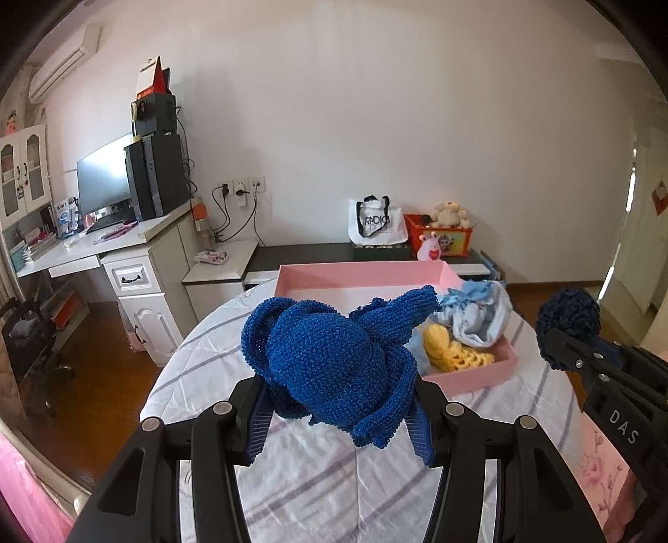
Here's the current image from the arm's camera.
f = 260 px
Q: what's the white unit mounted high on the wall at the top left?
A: It's a wall-mounted air conditioner.
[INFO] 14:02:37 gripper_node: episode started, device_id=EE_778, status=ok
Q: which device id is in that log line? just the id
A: EE_778
Q: Tell me the distance between the camera and the blue knit at (x=330, y=364). Tell me briefly.
A: The depth of the blue knit at (x=330, y=364) is 0.079 m.
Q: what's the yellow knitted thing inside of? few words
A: the pink box
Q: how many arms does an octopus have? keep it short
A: eight arms
Q: Distance of the point at (x=492, y=361) from camera < 0.6 m? Reply YES or NO.
A: YES.
Q: I want to know how far the point at (x=271, y=199) is from the camera. Use a full sentence.
A: Judging by eye, the point at (x=271, y=199) is 1.361 m from the camera.
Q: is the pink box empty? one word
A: No
